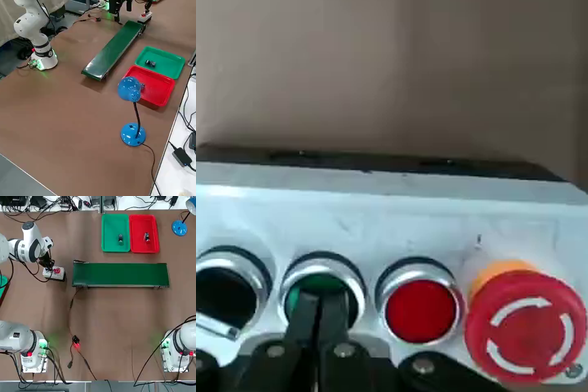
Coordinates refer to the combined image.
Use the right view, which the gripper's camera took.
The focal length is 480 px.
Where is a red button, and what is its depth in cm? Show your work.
Pixel: (421, 305)
Opposite edges: (385, 311), (455, 311)
Size in the image = 455 - 385 = 70 px
True size: about 2.3 cm
Distance from the camera = focal length * true size / size in the image = 480 * 2.3 / 70 = 15.8 cm
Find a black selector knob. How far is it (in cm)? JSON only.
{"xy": [219, 289], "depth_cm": 15.5}
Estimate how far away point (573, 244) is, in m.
0.165
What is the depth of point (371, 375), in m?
0.100
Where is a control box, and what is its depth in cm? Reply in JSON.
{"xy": [370, 279], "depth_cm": 16.6}
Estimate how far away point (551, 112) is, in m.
0.222
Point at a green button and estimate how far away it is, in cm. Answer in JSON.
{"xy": [322, 286], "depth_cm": 15.8}
